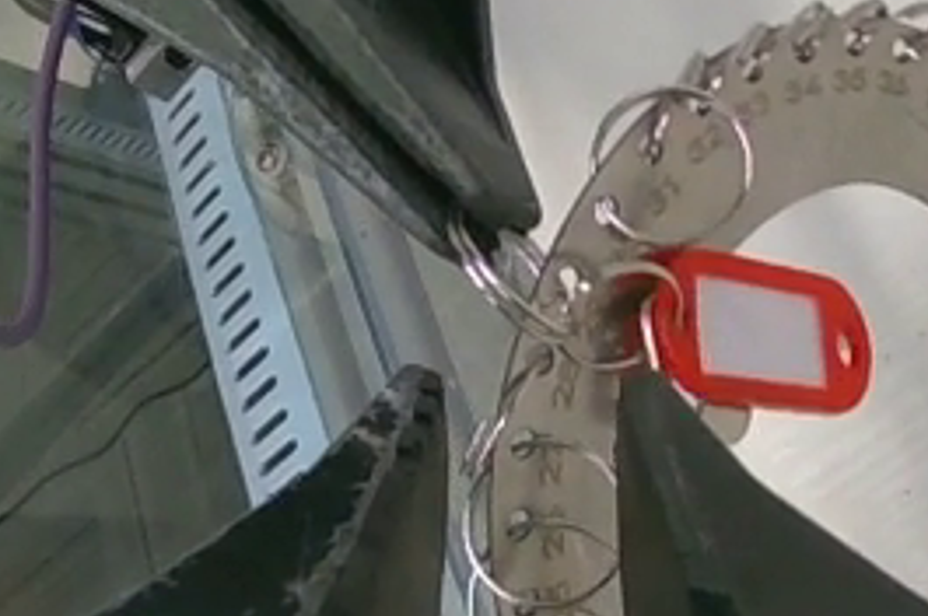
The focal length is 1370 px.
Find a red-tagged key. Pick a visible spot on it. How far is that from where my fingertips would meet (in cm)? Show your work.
Where the fingertips would meet: pixel (531, 395), depth ~ 14.9 cm
Red-tagged key: pixel (761, 337), depth ~ 18.8 cm
Forward = object depth - fingertip depth = 18.8 - 14.9 = 3.9 cm
Right of the fingertips ~ 3.1 cm
Down from the fingertips ~ -0.3 cm
Straight-line distance = sqrt(forward**2 + right**2 + down**2) = sqrt(3.9**2 + 3.1**2 + (-0.3)**2) = 5.0 cm
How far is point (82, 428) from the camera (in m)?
0.643
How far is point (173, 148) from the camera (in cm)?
48.7
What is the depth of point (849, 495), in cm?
30.0
